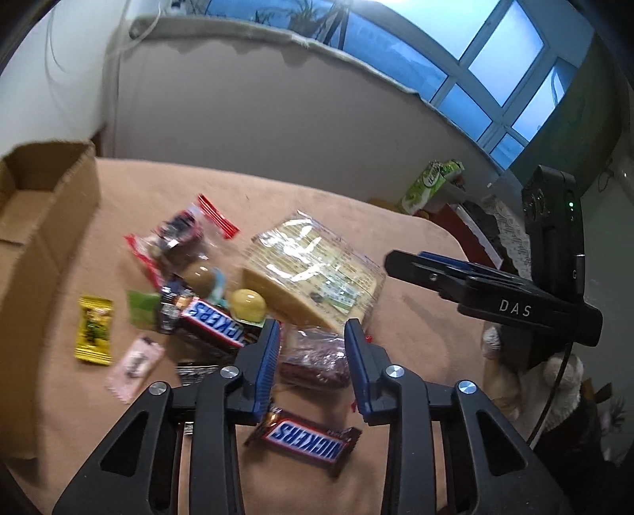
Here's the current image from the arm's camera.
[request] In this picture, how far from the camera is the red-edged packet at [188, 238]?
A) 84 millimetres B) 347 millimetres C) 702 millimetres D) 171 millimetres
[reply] D
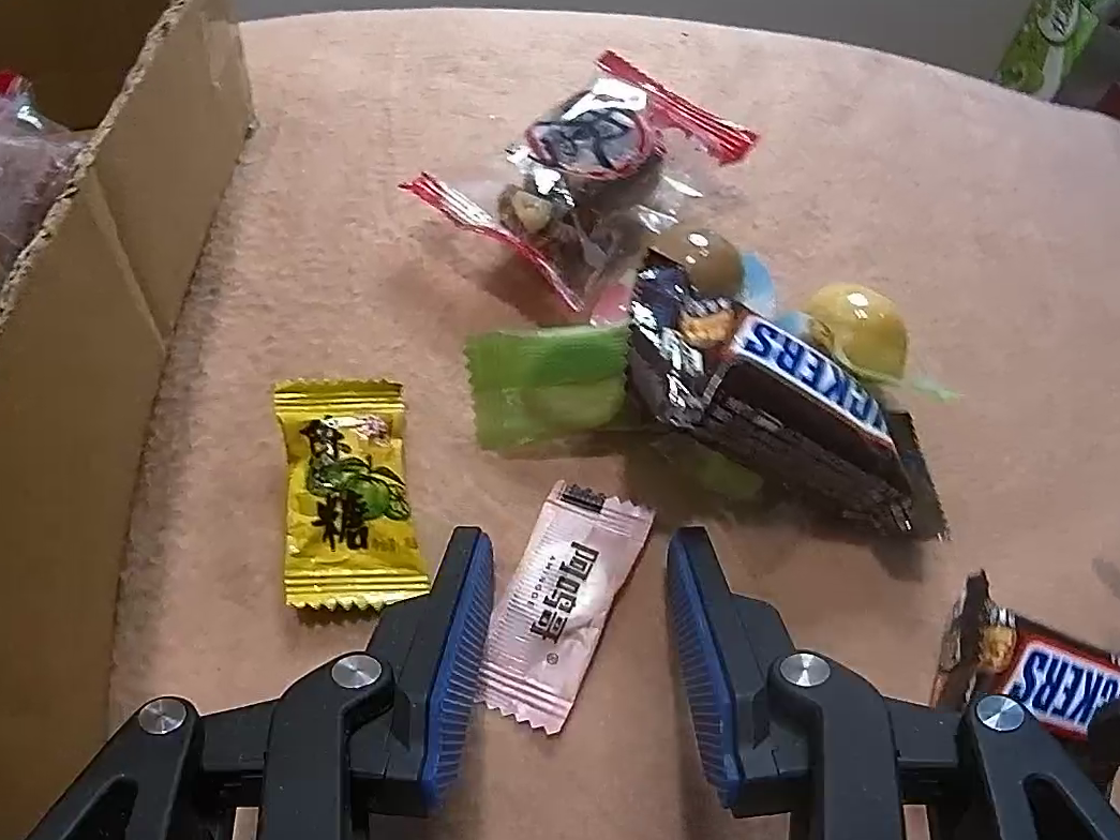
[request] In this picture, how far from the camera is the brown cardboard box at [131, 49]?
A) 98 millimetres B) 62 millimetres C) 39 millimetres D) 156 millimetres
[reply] D
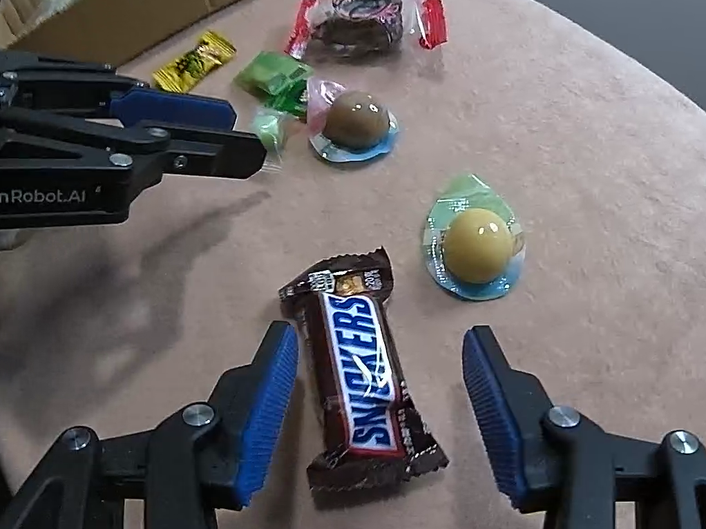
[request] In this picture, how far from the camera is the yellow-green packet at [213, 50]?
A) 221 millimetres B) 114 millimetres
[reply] A
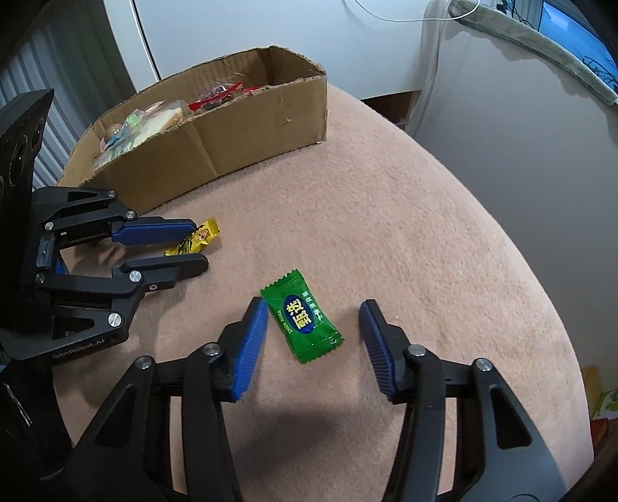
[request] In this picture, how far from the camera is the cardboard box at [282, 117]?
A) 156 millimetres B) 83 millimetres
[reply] A
